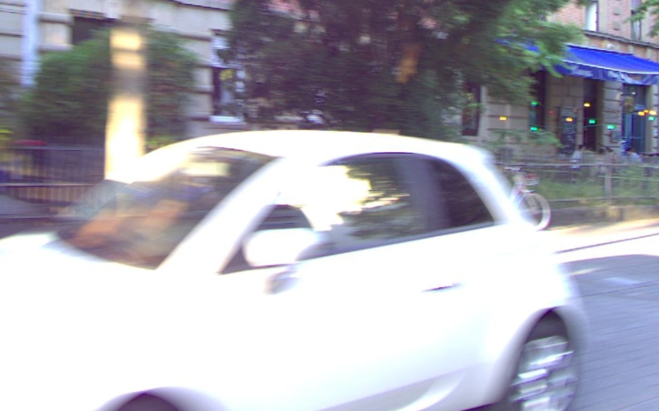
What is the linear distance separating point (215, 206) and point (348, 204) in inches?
83.0

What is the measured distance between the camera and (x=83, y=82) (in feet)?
25.8

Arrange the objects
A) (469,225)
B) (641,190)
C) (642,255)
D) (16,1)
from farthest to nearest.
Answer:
(641,190), (16,1), (642,255), (469,225)

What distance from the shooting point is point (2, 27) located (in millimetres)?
12719

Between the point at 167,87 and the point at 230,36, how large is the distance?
355cm

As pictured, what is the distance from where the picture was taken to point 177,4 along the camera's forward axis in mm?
15441

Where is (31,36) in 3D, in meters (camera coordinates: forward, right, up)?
(13.23, -6.22, 3.37)

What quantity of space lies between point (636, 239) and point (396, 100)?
4.06 meters

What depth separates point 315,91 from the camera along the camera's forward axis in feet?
36.8

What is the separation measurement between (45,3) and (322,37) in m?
6.16

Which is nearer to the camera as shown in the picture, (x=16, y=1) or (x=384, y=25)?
(x=384, y=25)

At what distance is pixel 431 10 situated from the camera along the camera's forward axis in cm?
1117

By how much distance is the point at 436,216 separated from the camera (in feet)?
11.4

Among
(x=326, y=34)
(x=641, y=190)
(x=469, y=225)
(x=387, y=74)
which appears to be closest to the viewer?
(x=469, y=225)

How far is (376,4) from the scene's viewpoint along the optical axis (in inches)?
408

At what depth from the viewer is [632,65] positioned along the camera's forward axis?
23.2 metres

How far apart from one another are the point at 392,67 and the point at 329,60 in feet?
3.39

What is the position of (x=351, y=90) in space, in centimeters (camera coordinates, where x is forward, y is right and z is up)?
(1082, 33, 176)

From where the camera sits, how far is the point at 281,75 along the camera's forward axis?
10.9 meters

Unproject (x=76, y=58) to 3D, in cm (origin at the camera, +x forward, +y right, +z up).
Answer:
(856, -337, 186)

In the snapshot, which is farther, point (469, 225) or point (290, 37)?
point (290, 37)

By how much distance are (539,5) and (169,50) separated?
6.32 metres

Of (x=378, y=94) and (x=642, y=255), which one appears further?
(x=378, y=94)
